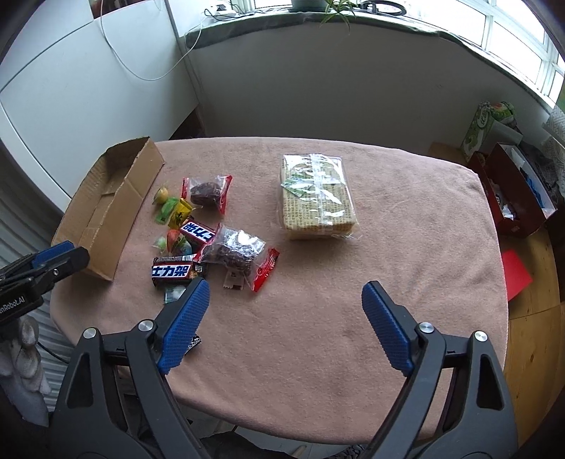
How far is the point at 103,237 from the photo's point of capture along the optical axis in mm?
224

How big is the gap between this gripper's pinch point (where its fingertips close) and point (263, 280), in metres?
0.104

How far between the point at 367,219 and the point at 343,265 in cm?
7.0

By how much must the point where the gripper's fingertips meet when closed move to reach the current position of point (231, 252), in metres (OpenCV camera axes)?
(-0.055, -0.006, 0.091)

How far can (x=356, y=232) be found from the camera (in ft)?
0.824

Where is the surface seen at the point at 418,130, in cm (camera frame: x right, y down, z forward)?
(52.0, -35.8, 66.5)

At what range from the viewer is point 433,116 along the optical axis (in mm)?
589

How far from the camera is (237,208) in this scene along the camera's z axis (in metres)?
0.289

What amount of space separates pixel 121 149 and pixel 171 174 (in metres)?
0.160

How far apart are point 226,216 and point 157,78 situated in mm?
612

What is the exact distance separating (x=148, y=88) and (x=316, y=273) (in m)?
0.706

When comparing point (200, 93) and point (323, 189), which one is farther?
point (200, 93)

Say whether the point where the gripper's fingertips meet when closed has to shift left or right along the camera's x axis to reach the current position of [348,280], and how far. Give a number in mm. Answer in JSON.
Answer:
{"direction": "right", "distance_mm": 68}

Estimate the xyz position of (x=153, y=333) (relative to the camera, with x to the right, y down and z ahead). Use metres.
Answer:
(-0.049, 0.041, 0.063)

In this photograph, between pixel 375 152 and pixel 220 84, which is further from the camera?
pixel 220 84

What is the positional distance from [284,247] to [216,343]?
0.441ft

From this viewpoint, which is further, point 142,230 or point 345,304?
point 142,230

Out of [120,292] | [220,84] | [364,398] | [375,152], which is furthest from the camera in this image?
[220,84]

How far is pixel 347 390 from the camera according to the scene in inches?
6.26

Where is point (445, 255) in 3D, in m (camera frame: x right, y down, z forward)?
(0.205, 0.040, 0.218)

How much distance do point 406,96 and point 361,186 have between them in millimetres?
568

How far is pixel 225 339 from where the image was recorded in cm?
20.0

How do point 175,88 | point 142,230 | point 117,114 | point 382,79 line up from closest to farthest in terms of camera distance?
point 142,230 → point 117,114 → point 382,79 → point 175,88

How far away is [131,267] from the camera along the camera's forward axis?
0.829ft

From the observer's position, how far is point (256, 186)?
1.000 ft

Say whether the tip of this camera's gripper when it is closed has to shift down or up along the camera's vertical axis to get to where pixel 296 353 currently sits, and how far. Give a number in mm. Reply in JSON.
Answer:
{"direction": "down", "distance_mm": 91}

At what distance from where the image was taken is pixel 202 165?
344 millimetres
